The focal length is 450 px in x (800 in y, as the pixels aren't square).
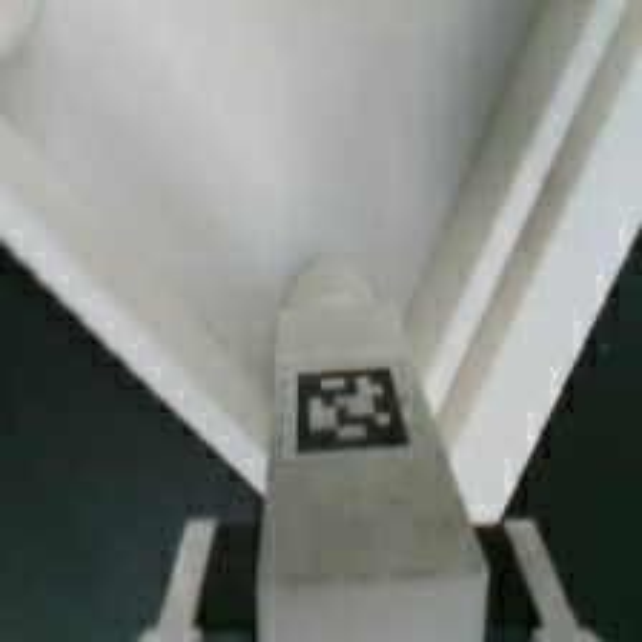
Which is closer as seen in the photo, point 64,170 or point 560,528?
point 64,170

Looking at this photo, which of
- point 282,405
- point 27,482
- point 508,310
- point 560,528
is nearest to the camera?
point 282,405

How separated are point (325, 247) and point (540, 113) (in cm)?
6.4

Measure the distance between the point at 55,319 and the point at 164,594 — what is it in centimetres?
6.4

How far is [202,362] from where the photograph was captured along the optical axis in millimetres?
129

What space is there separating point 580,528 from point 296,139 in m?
0.135

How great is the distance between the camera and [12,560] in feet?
0.504

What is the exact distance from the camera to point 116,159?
133mm

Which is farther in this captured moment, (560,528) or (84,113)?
(560,528)

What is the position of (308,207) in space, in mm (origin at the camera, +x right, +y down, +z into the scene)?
(-5, -19, 141)

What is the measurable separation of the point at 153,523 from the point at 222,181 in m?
0.071

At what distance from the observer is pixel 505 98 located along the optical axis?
139 mm

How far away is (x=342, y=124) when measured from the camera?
0.452 ft

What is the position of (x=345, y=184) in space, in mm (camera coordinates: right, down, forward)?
(6, -23, 141)

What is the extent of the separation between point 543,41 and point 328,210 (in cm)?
6.8

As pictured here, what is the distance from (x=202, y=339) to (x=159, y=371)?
2.2 centimetres

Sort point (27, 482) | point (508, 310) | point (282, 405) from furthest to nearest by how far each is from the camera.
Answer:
point (27, 482) → point (508, 310) → point (282, 405)

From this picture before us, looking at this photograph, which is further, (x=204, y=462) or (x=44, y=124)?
(x=204, y=462)

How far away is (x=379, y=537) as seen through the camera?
6.3 centimetres

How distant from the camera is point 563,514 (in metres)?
0.171

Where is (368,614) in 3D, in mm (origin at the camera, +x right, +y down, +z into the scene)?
(6, 22, 60)

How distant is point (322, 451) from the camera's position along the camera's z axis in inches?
2.93

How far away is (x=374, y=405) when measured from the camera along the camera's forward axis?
83 millimetres
